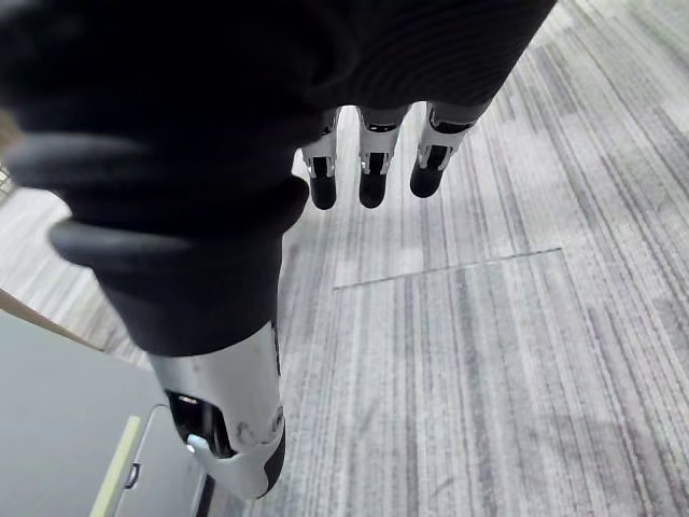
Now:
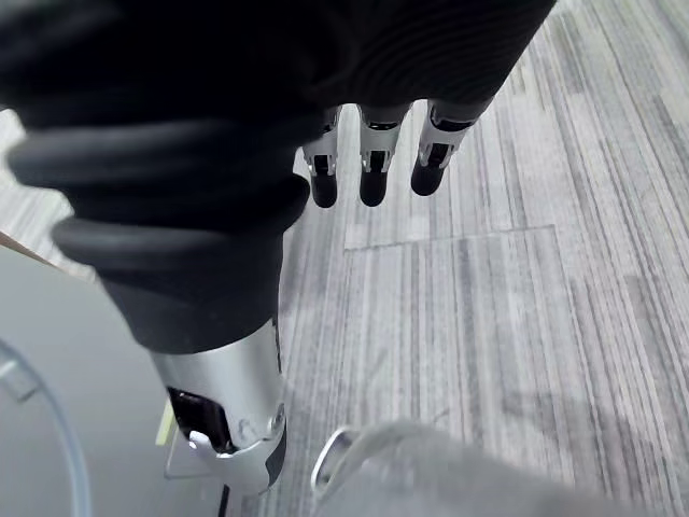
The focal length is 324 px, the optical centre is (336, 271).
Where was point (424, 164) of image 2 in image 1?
on the gripper
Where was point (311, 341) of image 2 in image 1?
[295, 393]
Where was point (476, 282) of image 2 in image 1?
[477, 317]
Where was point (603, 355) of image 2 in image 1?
[641, 400]
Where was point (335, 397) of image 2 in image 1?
[318, 462]
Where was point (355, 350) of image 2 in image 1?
[343, 402]
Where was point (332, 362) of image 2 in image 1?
[316, 417]
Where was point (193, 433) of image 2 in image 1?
on the gripper
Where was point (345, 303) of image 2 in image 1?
[332, 347]
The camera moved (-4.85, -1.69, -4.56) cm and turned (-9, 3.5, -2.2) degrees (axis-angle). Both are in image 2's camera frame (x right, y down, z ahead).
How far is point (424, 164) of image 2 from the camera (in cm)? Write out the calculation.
Match in image 1: it moves with the camera, so can't triangulate
Depth ≈ 15.5 cm
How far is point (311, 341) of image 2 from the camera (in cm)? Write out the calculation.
Match in image 1: (295, 393)
Lens distortion: small
Without the rotation = (295, 393) rotated by (9, -3.5, 2.2) degrees = (273, 337)
Disparity in x = 273 − 311 = -38 px
Pixels from centre = 273 − 336 = -63 px
Depth = (focal length × move right − pixels from centre × move ahead) ÷ disparity = (324 × (-4.85) − (-63) × (-4.56)) ÷ (-38) = (-1571.4 − 287.28) ÷ (-38) = -1858.68 ÷ (-38) = 48.9 cm
